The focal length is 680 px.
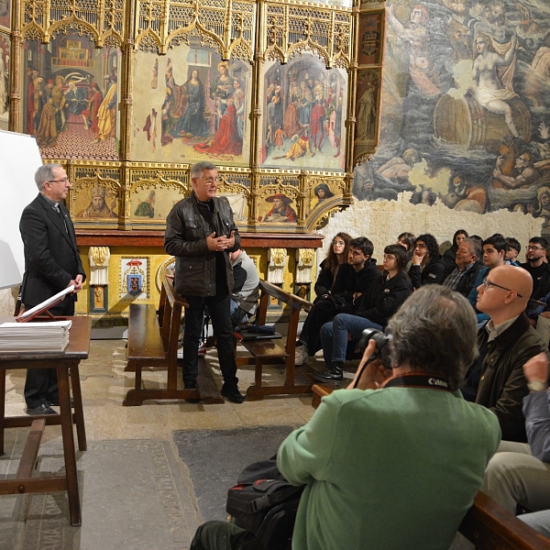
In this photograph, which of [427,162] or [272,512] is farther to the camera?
[427,162]

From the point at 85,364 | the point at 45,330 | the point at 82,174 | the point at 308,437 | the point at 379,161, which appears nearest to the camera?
the point at 308,437

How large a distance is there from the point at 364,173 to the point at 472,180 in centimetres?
172

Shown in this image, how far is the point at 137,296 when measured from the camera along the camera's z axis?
27.8 ft

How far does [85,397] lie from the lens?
564 cm

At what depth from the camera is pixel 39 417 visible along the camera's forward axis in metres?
4.24

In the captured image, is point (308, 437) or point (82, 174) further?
point (82, 174)

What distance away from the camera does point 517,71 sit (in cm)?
1012

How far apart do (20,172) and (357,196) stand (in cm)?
546

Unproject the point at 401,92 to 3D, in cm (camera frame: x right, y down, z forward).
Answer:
(182, -263, 972)

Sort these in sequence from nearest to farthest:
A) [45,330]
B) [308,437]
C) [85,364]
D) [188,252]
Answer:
[308,437] → [45,330] → [188,252] → [85,364]

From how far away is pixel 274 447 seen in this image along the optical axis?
468 centimetres

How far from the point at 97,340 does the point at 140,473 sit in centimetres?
427

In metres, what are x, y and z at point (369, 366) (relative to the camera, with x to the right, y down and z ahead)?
(0.30, 0.28, 2.11)

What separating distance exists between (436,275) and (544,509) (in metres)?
5.46

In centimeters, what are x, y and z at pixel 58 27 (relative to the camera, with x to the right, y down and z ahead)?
(-253, -288, 790)

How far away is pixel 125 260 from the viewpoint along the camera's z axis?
8406mm

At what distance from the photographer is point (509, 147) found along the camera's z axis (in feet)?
33.7

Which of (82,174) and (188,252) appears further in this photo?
(82,174)

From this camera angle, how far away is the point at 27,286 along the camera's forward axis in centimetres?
507

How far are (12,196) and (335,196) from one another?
4.76m

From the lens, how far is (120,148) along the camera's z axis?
27.0ft

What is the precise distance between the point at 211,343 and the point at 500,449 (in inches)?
202
